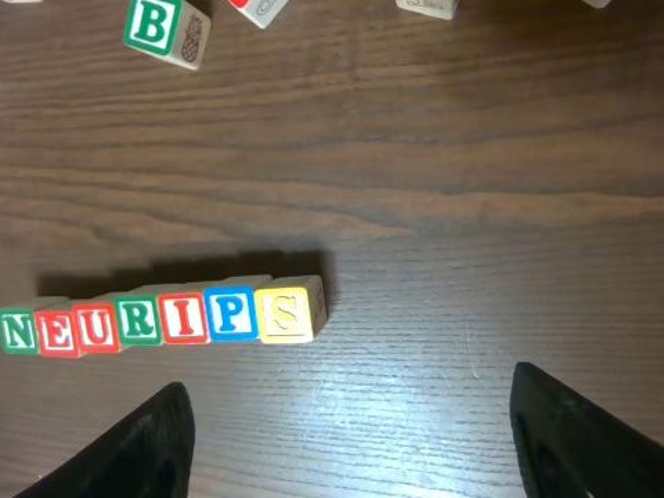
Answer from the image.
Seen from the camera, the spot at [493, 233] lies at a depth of 23 centimetres.
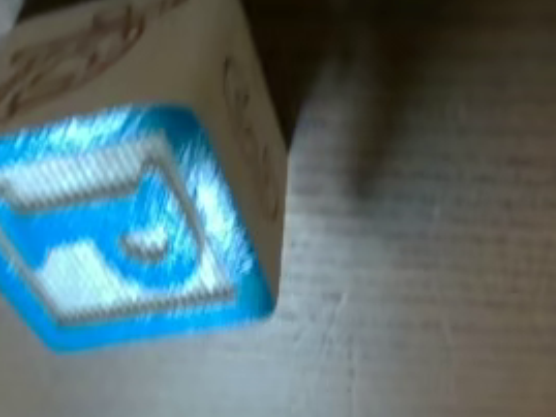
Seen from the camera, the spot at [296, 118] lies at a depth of 9 centimetres.
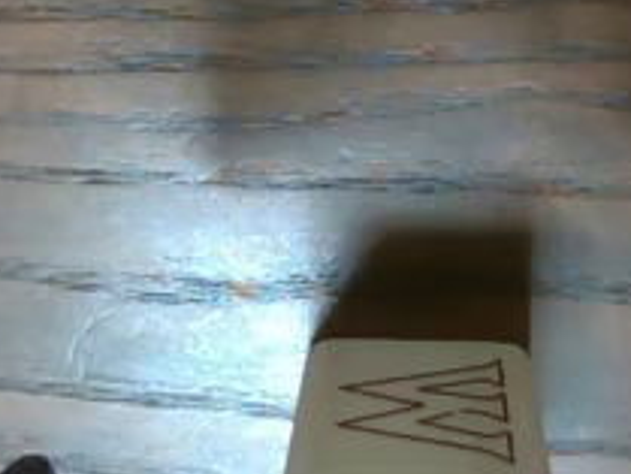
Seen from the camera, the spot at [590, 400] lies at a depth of 14 centimetres.
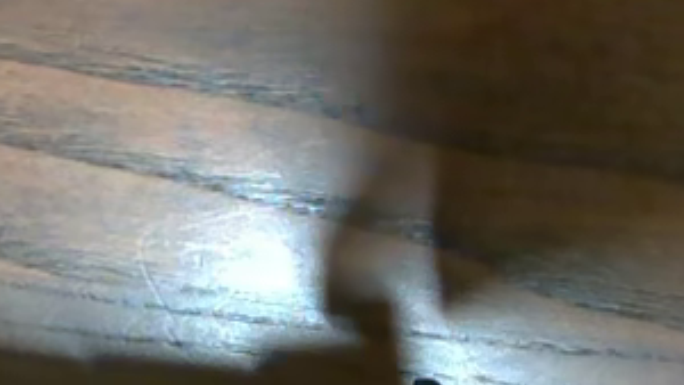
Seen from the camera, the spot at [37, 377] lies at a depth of 13 centimetres.
